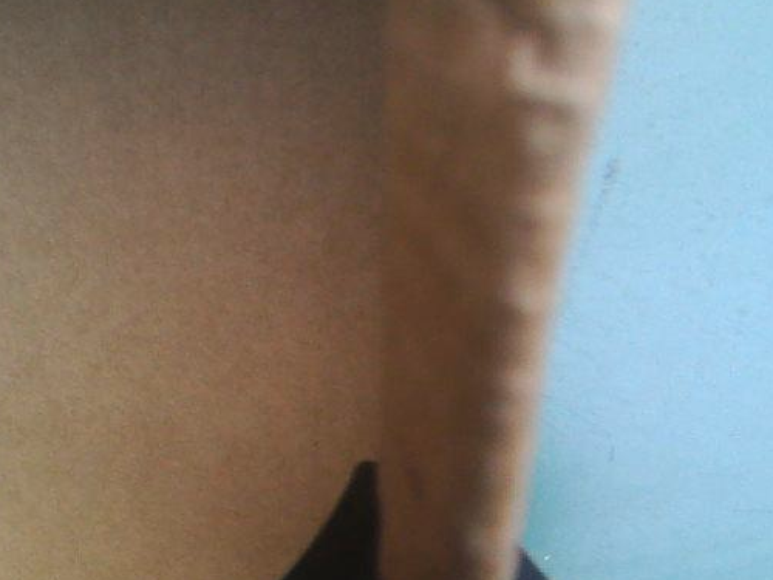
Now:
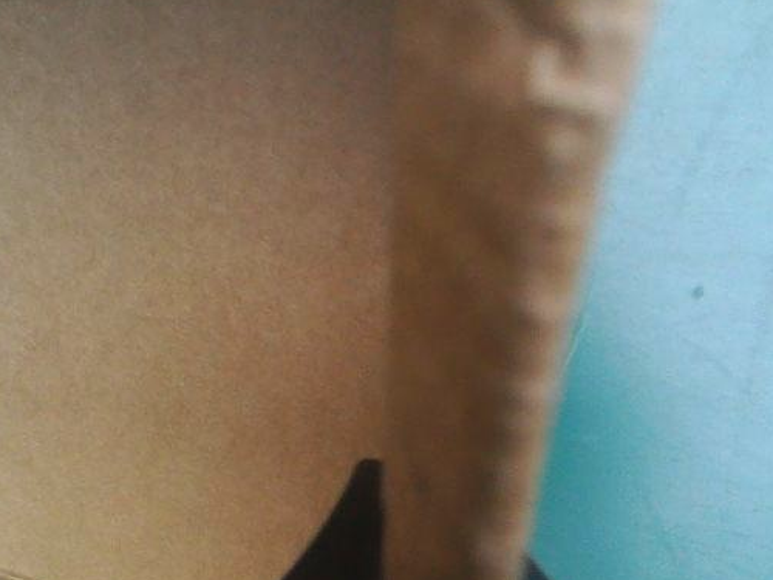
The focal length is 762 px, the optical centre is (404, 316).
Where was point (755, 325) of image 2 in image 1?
[578, 251]
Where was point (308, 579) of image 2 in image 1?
on the gripper
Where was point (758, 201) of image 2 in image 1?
[591, 168]
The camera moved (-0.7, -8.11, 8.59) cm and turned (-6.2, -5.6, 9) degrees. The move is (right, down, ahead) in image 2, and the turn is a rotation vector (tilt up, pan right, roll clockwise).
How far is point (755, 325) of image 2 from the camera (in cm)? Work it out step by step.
Same point in image 1: (578, 251)
Lens distortion: small
Without the rotation = (578, 251) rotated by (6.2, 5.6, -9) degrees = (642, 130)
Disparity in y = 130 - 325 = -195 px
Pixels from centre = 130 - 316 = -186 px
Depth = (focal length · move down - pixels from centre · move ahead) / disparity = (762 · (-8.11) - (-186) · 8.59) / (-195) = (-6179.82 - (-1597.74)) / (-195) = -4582.08 / (-195) = 23.5 cm
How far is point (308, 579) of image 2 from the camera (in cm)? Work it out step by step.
Same point in image 1: it moves with the camera, so can't triangulate
Estimated depth ≈ 8.4 cm
